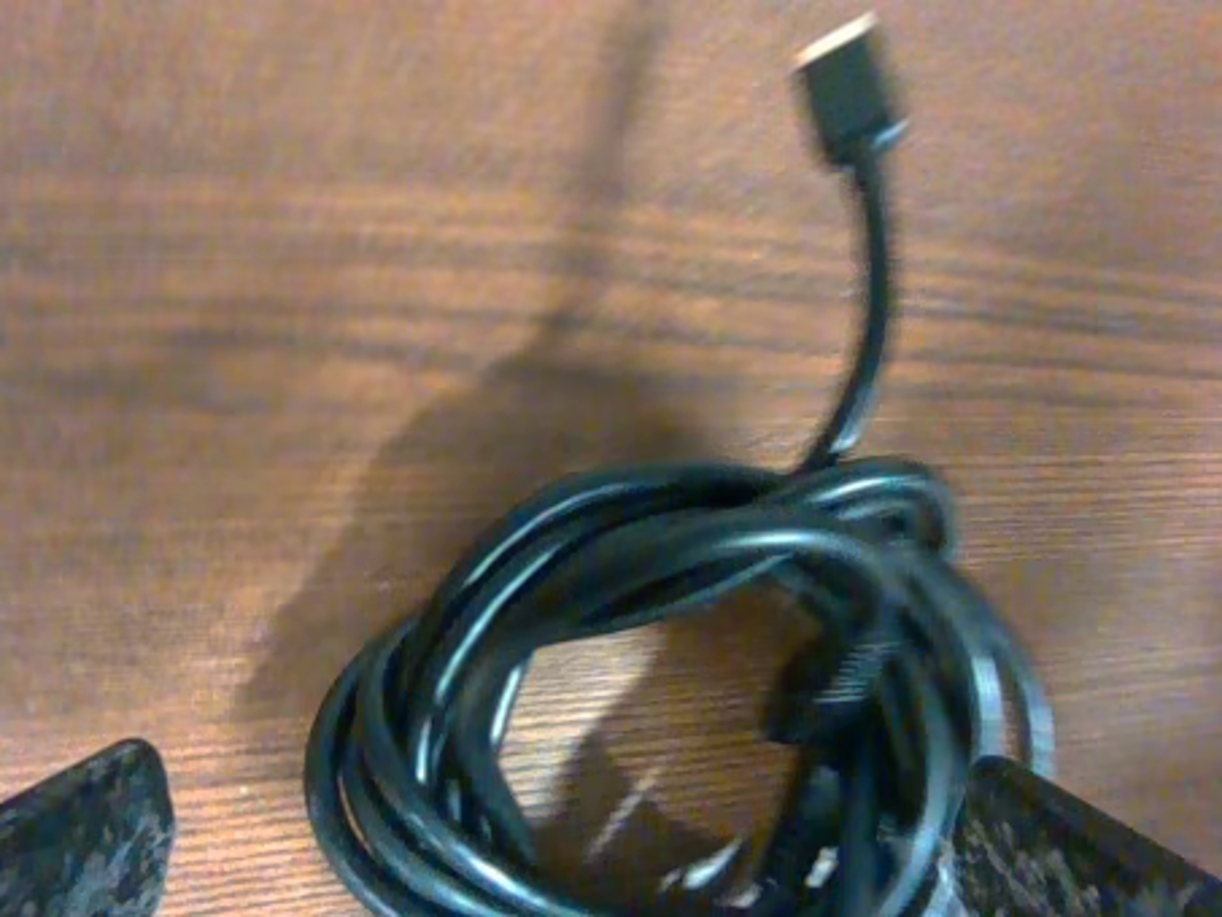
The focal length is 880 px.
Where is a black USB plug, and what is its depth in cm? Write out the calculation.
Position in the image: (853, 103)
Opposite edges: (811, 104), (889, 81)
Apparent size = √((889 − 811)² + (104 − 81)²) = 81 px
Physical size ≈ 1.3 cm
Depth = focal length × physical size / apparent size = 880 × 1.3 / 81 = 14.1 cm
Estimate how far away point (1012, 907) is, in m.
0.09
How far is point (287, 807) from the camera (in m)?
0.15
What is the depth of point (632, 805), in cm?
16.9
